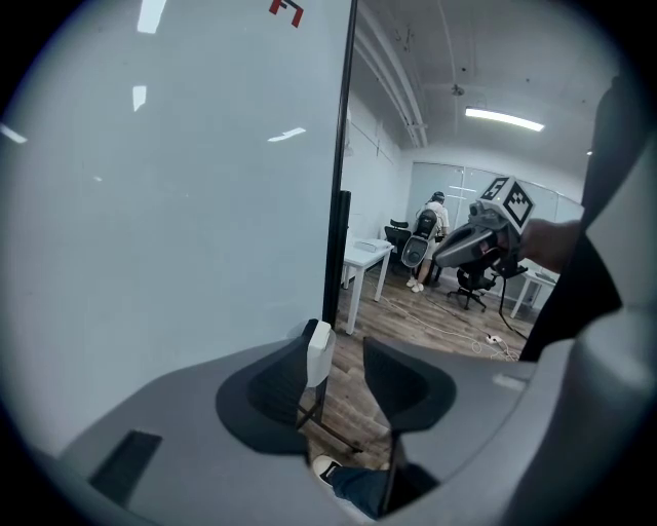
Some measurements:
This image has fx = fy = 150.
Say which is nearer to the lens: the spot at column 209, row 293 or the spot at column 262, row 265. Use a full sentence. Of the spot at column 209, row 293 and the spot at column 262, row 265, nearest the camera position is the spot at column 209, row 293.
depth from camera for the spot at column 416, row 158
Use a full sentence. From where the picture was taken, the spot at column 416, row 158 is about 109.1in away.
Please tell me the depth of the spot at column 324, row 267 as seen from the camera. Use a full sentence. In camera coordinates, the spot at column 324, row 267 has a depth of 10.7in.
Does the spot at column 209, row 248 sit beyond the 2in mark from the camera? Yes
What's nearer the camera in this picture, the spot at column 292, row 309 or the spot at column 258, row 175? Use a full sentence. Measured from the camera, the closer of the spot at column 292, row 309 and the spot at column 258, row 175 is the spot at column 258, row 175.
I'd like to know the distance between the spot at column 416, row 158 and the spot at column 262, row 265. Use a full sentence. As the crow flies, the spot at column 416, row 158 to the spot at column 262, row 265 is 155.9in.
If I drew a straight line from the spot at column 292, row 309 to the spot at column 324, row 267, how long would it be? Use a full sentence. The vector from the spot at column 292, row 309 to the spot at column 324, row 267 has a length of 3.6in.
